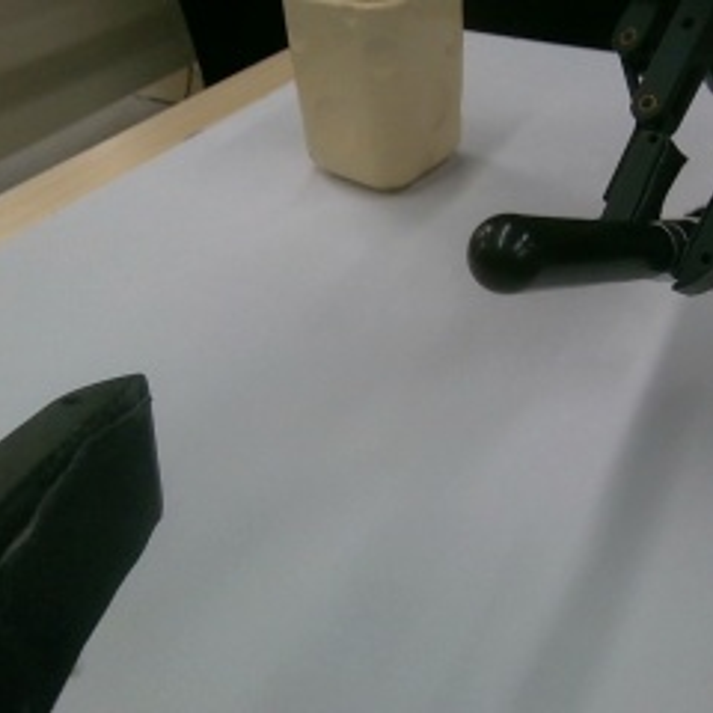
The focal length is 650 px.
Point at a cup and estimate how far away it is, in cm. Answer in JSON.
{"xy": [375, 81], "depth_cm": 34.4}
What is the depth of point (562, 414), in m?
0.263
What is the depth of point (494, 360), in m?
0.288
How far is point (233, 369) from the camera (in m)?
0.295
